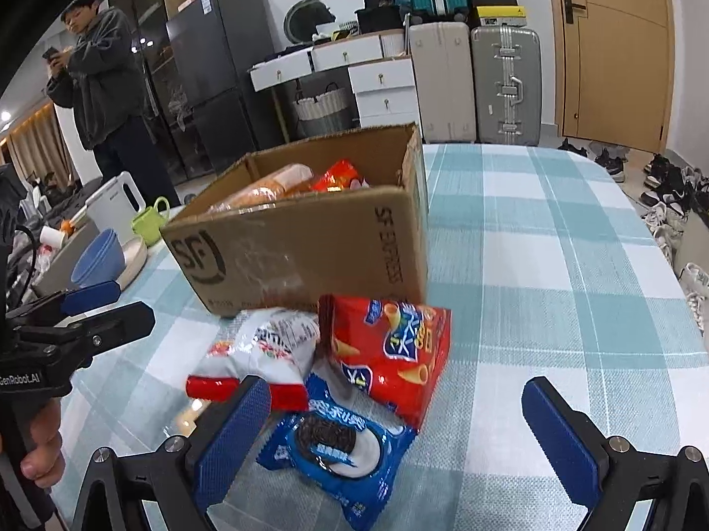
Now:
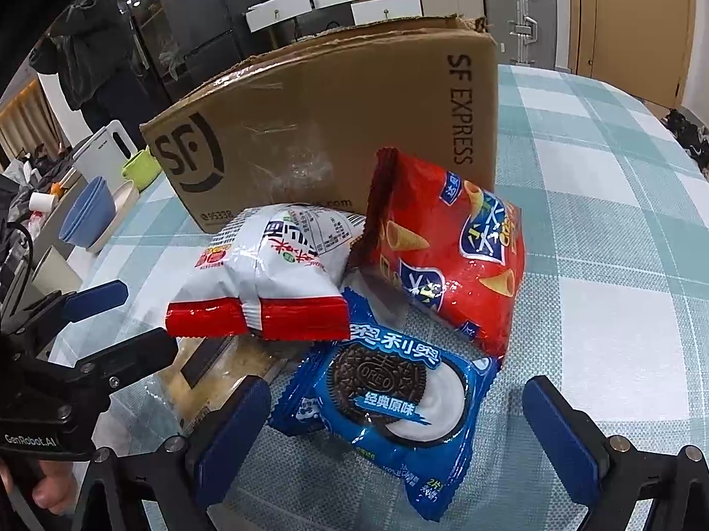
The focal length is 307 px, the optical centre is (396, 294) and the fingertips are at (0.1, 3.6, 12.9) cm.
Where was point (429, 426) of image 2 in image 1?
[356, 468]
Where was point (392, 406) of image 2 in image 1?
[334, 453]
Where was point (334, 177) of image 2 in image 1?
[306, 288]
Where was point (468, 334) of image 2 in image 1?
[390, 409]
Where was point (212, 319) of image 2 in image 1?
[219, 390]
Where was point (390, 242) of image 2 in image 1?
[335, 349]
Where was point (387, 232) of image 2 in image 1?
[333, 342]
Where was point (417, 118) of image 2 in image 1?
[358, 253]
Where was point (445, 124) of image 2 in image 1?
[379, 256]
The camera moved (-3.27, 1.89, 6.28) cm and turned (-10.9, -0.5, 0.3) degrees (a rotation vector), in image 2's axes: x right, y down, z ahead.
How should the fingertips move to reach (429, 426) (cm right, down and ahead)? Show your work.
Match in image 1: (356, 468)
Lens distortion: too large to triangulate
Estimated depth ≈ 10.5 cm
Right of the camera ≈ 1.2 cm
Down from the camera ≈ 4.9 cm
From the fingertips = (right, down, depth) − fingertips = (1.2, 4.9, 10.5) − (0.1, 3.6, 12.9) = (1.1, 1.3, -2.4) cm
Between the fingers? maybe
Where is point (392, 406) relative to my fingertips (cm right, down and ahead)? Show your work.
Match in image 1: (334, 453)
Lens distortion: too large to triangulate
Estimated depth ≈ 11.0 cm
Right of the camera ≈ -0.1 cm
Down from the camera ≈ 4.2 cm
From the fingertips = (right, down, depth) − fingertips = (-0.1, 4.2, 11.0) − (0.1, 3.6, 12.9) = (-0.2, 0.6, -1.9) cm
Between the fingers? yes
